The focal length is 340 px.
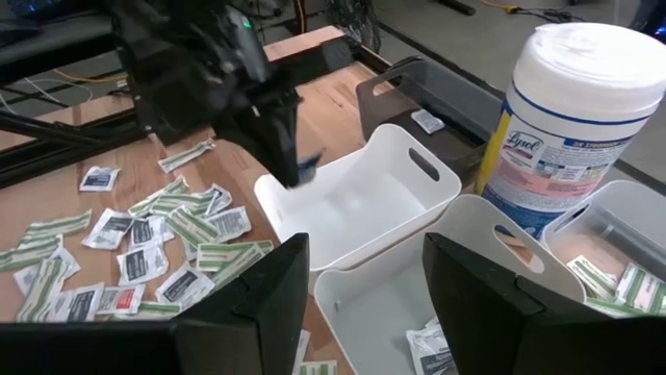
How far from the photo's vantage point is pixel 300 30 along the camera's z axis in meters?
2.49

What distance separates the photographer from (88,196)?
477 mm

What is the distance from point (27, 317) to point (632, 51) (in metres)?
0.62

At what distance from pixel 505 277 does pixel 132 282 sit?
421 millimetres

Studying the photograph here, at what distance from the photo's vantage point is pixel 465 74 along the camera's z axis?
215.8 cm

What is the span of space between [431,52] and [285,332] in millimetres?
2582

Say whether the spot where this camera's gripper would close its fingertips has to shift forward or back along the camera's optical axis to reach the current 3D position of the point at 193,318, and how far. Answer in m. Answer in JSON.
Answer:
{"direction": "back", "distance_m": 0.052}

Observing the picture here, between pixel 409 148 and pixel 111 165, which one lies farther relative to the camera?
pixel 111 165

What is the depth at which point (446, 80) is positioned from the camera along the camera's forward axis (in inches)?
19.85

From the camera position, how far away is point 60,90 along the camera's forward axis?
2291 millimetres

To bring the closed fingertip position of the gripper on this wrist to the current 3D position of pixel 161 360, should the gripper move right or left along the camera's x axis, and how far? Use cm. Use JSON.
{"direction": "left", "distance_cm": 2.9}

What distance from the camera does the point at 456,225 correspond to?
0.36m

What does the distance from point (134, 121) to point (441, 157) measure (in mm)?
504

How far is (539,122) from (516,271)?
0.15 meters

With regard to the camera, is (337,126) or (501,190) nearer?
(501,190)

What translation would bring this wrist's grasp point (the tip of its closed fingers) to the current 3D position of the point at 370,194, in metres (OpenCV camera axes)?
(0.031, -0.009, 0.339)

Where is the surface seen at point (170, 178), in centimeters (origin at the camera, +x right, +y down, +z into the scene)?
(-24.8, -1.2, 49.2)

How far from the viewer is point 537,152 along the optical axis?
0.29m

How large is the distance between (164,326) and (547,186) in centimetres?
34.7

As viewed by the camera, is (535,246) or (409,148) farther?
(409,148)

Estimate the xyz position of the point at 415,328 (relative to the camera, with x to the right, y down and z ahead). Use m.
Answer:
(0.075, 0.139, 0.328)

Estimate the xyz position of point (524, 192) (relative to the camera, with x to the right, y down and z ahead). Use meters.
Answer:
(0.180, 0.005, 0.325)

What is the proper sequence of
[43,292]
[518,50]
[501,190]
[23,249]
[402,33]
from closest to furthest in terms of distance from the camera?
[501,190] → [43,292] → [23,249] → [518,50] → [402,33]

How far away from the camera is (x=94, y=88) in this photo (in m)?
2.29

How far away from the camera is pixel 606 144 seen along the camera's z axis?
0.27 m

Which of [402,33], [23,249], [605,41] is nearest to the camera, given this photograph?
[605,41]

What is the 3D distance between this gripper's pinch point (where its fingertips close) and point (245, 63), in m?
0.20
